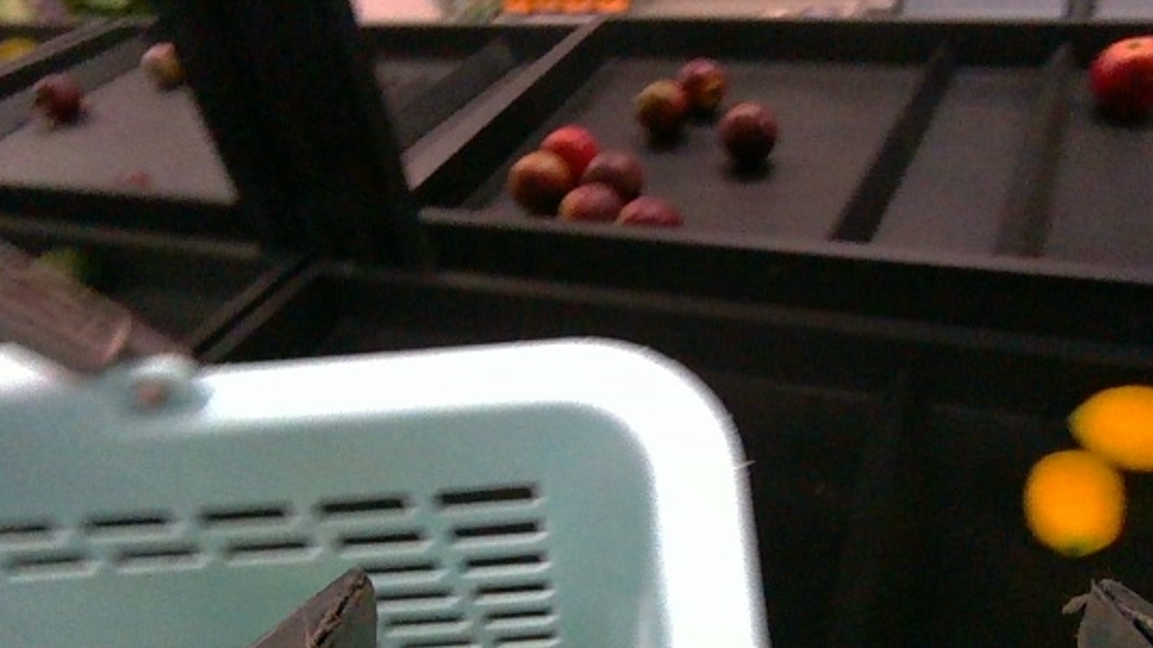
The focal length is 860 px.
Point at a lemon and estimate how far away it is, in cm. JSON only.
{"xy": [1141, 427], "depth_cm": 66.4}
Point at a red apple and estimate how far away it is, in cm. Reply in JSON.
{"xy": [1132, 72], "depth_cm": 110.4}
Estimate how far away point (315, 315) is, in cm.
94.6
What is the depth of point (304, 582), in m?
0.23
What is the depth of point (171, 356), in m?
0.19
